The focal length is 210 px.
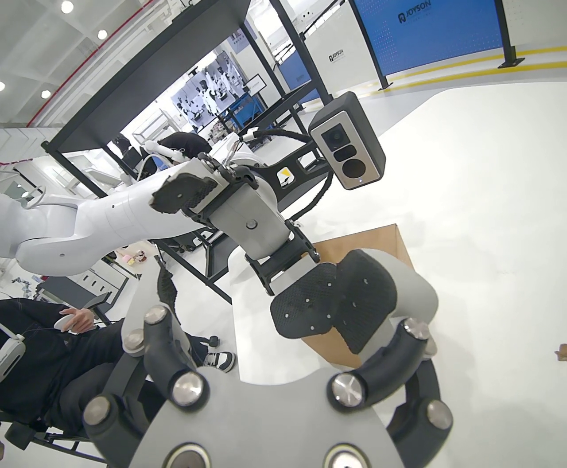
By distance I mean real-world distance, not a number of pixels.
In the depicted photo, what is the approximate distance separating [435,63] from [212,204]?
2.900 meters

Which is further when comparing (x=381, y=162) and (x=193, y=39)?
(x=193, y=39)

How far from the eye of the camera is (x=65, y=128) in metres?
0.527

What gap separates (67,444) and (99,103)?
1.120m

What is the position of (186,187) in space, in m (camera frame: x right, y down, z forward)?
(-0.037, -0.018, 0.086)

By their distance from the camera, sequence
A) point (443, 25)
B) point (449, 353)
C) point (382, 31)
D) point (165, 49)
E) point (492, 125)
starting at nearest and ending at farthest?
point (449, 353) → point (492, 125) → point (165, 49) → point (443, 25) → point (382, 31)

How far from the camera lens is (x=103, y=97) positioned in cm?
52.4

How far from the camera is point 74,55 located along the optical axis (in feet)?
10.093

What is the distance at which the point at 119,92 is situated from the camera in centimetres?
55.6

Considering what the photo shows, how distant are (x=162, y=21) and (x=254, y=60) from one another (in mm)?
1991

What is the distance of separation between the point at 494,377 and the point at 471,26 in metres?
2.684

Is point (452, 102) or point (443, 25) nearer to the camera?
point (452, 102)

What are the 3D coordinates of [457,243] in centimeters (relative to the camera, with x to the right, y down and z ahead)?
(18.0, 1.0, 20.5)

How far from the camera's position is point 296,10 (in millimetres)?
3548

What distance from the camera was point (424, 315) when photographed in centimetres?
7.5

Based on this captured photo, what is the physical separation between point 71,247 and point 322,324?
36.3cm

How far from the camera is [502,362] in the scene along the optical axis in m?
0.130

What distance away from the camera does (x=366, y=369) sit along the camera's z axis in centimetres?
6.2

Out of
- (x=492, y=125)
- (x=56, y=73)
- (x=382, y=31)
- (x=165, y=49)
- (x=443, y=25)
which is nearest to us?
(x=492, y=125)

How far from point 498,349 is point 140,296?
22.7 cm

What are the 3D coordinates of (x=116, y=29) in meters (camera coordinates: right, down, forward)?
(-2.654, -3.386, 3.150)

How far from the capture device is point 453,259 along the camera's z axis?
0.196 meters
